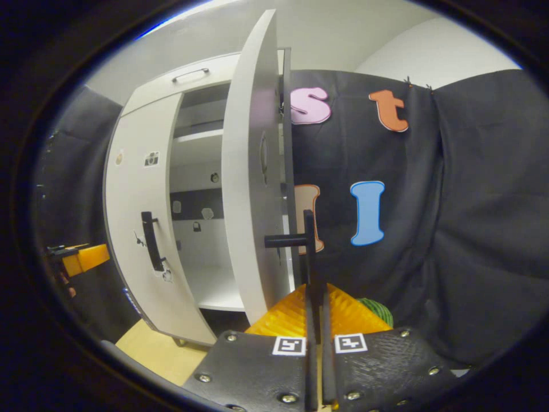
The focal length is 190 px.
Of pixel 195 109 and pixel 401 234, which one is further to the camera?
pixel 401 234

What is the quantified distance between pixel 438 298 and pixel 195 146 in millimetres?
1367

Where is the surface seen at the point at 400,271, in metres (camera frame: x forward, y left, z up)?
(0.704, -0.617, -0.381)

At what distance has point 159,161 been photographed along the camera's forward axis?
348mm

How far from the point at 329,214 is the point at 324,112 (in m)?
0.495

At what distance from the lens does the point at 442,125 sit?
1.954 ft

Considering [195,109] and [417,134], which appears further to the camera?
[417,134]

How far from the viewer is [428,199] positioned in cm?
65.9

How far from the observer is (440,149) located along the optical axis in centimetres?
62.6

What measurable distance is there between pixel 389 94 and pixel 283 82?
0.723 meters

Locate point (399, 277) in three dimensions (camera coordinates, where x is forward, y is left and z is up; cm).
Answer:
(70.6, -61.9, -42.4)

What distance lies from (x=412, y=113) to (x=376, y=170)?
0.466 metres

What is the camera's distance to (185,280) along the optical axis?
37.1 cm

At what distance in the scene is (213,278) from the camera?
0.543m

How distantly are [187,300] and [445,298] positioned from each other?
1173 millimetres

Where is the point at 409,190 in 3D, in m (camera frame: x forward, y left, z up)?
(0.668, -0.607, 0.085)

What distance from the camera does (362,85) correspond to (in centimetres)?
64.6

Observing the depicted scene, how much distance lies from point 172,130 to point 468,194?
115.1cm

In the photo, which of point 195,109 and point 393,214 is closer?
point 195,109

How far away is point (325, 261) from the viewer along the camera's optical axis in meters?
0.711

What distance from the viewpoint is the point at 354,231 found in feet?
2.282
